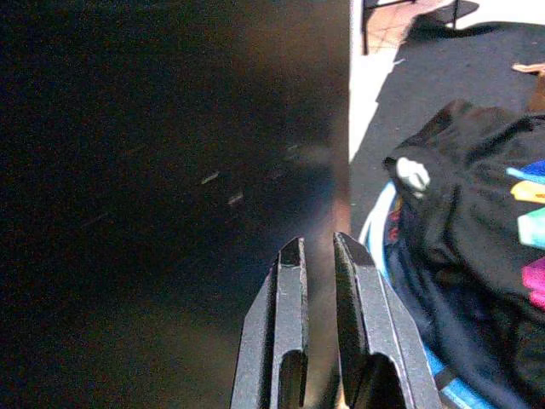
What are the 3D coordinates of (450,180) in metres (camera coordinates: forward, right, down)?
(0.300, 0.151, -0.023)

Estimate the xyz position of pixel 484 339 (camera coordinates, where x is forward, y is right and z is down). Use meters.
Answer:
(0.248, 0.149, 0.095)

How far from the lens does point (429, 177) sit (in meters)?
0.314

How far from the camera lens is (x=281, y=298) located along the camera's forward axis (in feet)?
0.263

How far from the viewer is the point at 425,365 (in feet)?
0.215

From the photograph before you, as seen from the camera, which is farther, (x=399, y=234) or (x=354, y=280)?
(x=399, y=234)

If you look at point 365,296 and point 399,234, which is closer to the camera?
point 365,296

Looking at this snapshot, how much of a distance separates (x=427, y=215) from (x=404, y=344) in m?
0.250

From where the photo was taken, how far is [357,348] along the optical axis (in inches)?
2.84

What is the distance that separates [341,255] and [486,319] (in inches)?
8.43

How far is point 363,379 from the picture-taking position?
0.070 m

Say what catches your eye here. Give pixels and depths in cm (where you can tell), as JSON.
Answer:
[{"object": "basin", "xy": [374, 231], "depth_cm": 33.4}, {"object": "black panel", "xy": [171, 170]}]

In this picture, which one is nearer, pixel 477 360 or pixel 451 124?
pixel 477 360

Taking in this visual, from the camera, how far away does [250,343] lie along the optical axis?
0.071 metres

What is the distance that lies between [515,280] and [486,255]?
0.024m

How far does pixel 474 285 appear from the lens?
0.249 metres

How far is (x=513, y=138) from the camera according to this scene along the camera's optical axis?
1.107ft
